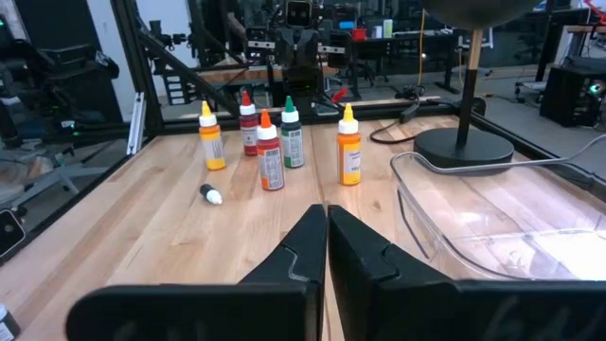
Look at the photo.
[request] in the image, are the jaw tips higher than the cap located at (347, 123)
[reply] no
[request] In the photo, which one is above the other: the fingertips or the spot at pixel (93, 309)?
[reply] the fingertips
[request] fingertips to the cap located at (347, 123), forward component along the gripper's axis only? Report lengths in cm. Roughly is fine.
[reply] 33cm
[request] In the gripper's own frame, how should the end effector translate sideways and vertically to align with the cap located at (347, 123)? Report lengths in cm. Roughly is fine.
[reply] right: 5cm, down: 4cm
